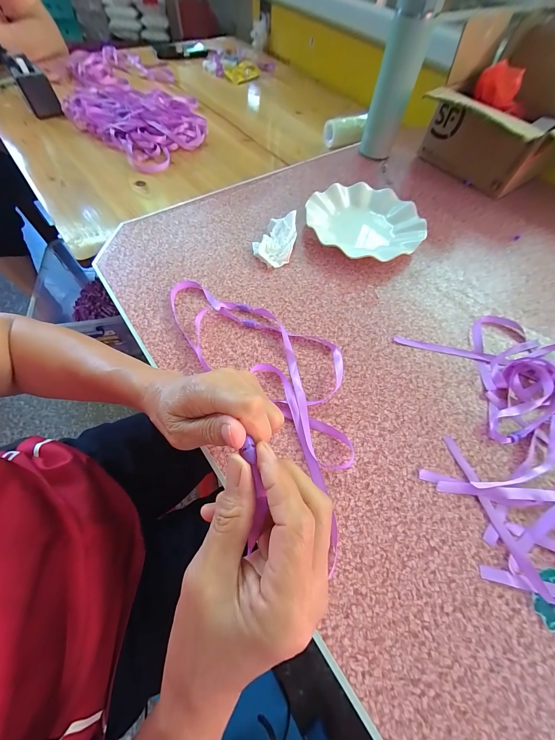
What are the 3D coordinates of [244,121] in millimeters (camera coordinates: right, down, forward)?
(-84, -634, 672)

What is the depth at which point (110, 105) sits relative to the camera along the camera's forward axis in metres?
0.64

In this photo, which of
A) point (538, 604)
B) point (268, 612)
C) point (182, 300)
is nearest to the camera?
point (268, 612)

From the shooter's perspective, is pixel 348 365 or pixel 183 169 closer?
pixel 348 365

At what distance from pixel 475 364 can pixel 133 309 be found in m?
0.44

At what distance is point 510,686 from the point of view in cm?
19.9

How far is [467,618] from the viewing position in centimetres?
21.6

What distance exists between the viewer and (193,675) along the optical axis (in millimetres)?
129

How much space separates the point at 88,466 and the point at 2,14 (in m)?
1.33

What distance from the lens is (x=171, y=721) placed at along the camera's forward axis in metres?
0.13

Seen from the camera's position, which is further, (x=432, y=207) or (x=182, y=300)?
(x=432, y=207)

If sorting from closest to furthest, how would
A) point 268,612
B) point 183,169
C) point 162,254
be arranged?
point 268,612
point 162,254
point 183,169

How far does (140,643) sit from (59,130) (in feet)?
3.28

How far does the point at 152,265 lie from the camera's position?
387 millimetres

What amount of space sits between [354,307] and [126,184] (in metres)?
0.51

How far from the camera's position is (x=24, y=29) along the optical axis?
2.516ft

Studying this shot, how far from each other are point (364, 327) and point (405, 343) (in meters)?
0.06

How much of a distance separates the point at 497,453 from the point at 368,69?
1.13 m

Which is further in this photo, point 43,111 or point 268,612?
point 43,111

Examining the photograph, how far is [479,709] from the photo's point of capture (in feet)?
0.63

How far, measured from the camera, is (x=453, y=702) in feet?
0.64

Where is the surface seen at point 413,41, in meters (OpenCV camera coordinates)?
(0.209, -0.506, 0.406)

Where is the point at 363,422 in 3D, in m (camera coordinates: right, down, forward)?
(0.094, 0.058, 0.289)
